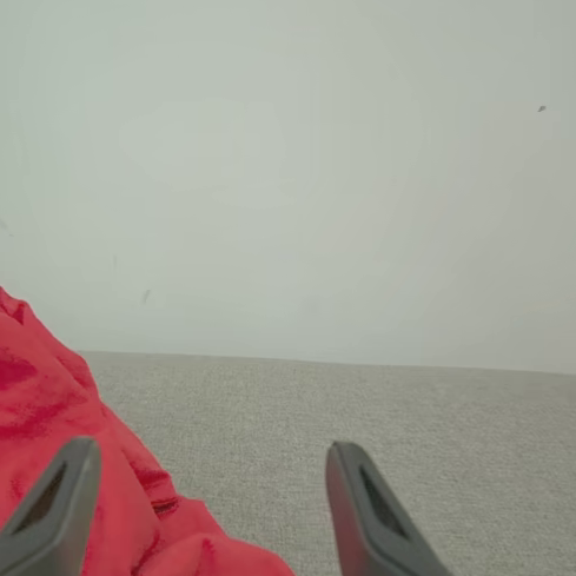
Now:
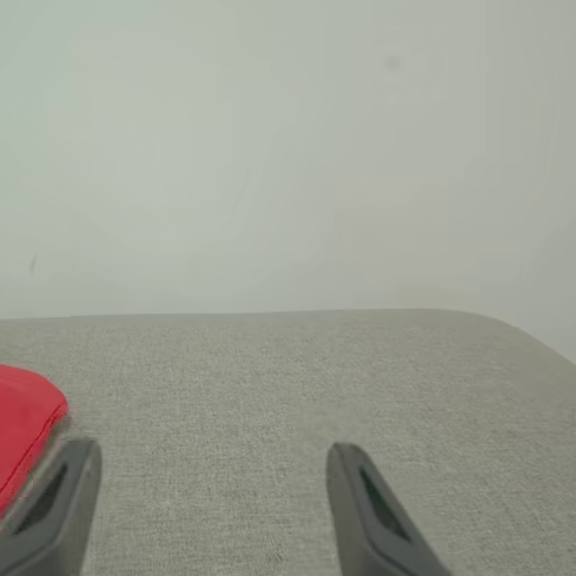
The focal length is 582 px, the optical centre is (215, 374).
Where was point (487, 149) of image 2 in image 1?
out of view
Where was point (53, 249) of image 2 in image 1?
[167, 282]
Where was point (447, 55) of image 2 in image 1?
out of view
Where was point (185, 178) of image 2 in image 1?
[306, 218]
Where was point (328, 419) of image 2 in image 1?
[472, 507]
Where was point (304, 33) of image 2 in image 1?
[447, 74]
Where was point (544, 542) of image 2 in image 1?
out of view
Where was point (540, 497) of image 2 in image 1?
out of view
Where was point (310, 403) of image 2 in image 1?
[450, 484]
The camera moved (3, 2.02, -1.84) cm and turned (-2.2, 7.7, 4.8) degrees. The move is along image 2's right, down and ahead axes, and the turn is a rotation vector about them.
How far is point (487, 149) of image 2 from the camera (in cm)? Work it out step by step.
Same point in image 1: out of view, so can't triangulate
Estimated depth ≈ 62.0 cm
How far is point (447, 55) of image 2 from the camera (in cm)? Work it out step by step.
Same point in image 1: out of view, so can't triangulate
Estimated depth ≈ 57.0 cm
